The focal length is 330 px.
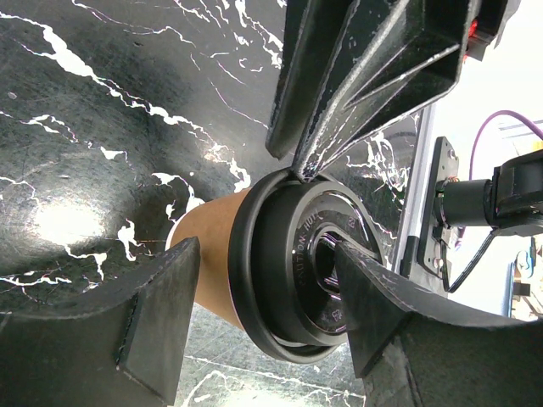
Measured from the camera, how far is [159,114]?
0.673 ft

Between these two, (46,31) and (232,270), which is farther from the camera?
(46,31)

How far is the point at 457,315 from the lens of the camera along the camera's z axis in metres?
0.07

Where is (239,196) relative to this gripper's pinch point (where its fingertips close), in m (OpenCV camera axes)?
(-0.013, -0.024, 0.002)

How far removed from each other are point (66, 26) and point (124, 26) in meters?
0.03

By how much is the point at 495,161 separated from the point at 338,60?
2.333 feet

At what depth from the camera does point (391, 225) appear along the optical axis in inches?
15.30

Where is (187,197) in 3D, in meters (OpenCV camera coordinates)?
(-0.055, -0.006, 0.215)

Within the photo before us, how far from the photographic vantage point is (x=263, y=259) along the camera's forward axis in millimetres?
126

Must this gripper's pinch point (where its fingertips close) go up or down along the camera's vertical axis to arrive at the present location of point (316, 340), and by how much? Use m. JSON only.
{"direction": "down", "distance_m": 0.033}

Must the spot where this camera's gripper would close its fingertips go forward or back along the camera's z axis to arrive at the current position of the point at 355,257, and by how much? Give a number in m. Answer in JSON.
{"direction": "back", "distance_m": 0.028}

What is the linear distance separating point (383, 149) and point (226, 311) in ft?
1.01

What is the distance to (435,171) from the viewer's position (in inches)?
18.03

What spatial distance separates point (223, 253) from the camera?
136mm

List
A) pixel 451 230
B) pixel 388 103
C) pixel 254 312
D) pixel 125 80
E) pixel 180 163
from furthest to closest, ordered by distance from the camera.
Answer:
1. pixel 451 230
2. pixel 180 163
3. pixel 125 80
4. pixel 388 103
5. pixel 254 312

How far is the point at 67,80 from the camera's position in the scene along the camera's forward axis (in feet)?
0.56

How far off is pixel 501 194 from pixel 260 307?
0.38 meters

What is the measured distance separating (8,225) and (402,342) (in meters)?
0.17

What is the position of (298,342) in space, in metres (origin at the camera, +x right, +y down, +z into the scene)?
(0.011, 0.057, 0.138)

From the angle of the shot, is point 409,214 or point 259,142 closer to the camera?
point 259,142

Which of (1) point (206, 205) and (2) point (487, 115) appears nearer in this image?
(1) point (206, 205)

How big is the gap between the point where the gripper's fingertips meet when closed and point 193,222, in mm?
48

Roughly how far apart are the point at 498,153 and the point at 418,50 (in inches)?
27.83

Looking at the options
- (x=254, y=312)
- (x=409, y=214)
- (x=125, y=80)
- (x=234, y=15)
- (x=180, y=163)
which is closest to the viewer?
(x=254, y=312)

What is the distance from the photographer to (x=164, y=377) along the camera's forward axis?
0.328 ft

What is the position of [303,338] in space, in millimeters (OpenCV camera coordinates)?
(12, 52, 129)

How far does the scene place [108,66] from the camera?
186mm
